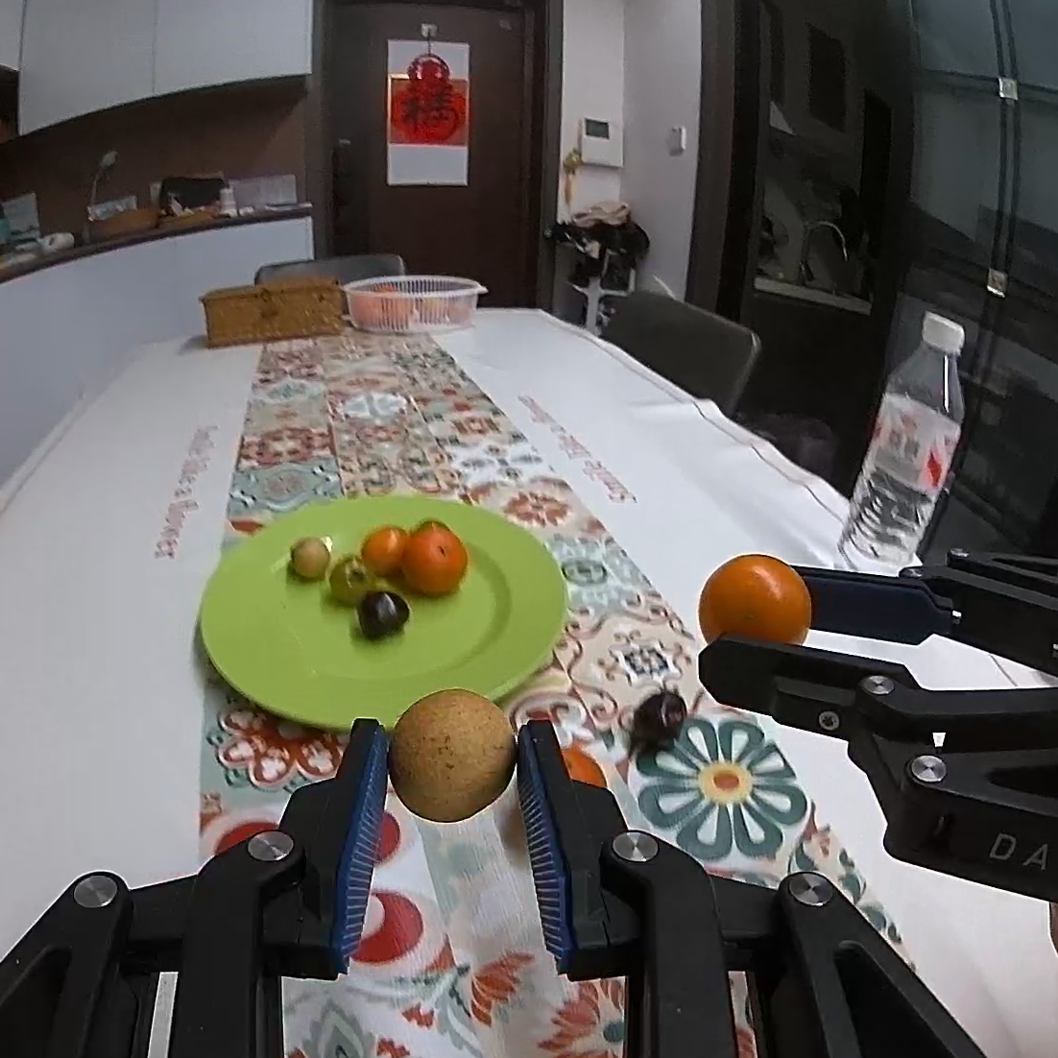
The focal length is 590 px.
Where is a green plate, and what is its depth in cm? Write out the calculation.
Pixel: (295, 651)
Opposite edges: (198, 619), (567, 603)
Size in pixels = sqrt((567 - 198)**2 + (619 - 603)**2) = 369 px
True size ~ 21.5 cm
Distance from the camera = focal length * true size / size in pixels = 590 * 21.5 / 369 = 34.4 cm
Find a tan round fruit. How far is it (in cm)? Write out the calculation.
Pixel: (455, 746)
Opposite edges: (452, 689), (452, 821)
Size in pixels = 821 - 689 = 132 px
True size ~ 2.8 cm
Distance from the camera = focal length * true size / size in pixels = 590 * 2.8 / 132 = 12.5 cm
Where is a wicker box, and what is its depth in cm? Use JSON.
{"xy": [278, 308], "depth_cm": 93.7}
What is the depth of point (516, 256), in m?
2.262
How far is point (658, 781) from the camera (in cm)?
26.1
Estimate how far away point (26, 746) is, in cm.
26.1
